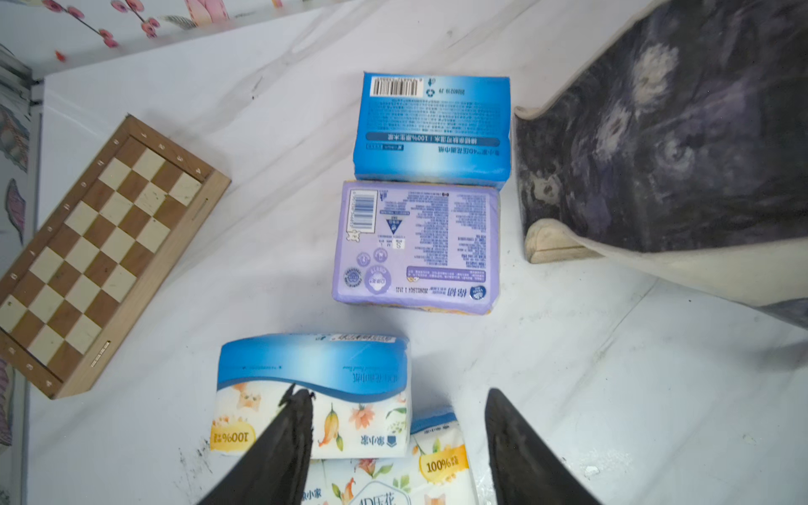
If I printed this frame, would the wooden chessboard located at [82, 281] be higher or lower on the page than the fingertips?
Higher
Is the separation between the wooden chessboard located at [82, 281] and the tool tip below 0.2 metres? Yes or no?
No
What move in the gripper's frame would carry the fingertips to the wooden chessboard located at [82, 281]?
0.302 metres left / 0.062 metres down / 0.164 metres forward
